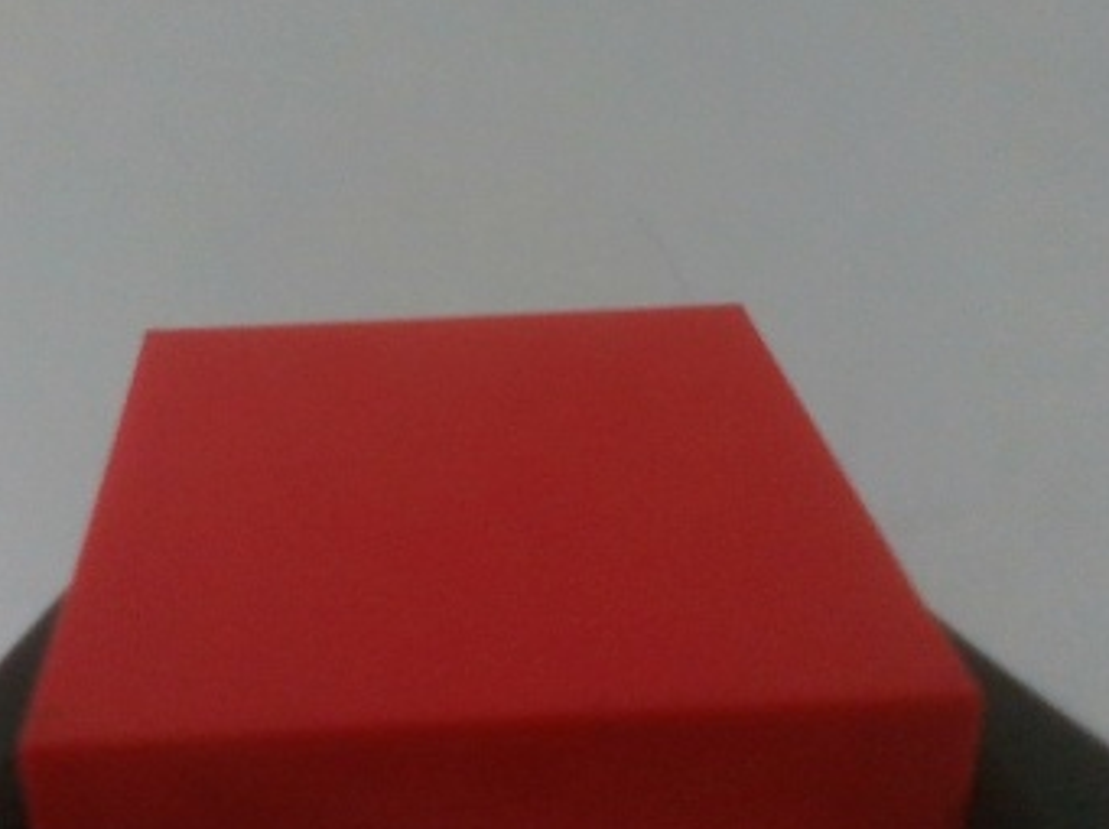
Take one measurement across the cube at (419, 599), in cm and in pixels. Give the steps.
Real size ≈ 5.6 cm
Endpoints: (66, 599), (918, 599)
Apparent size = 918 - 66 = 852 px
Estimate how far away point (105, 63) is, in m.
0.213
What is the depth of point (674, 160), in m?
0.217
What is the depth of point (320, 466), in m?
0.103
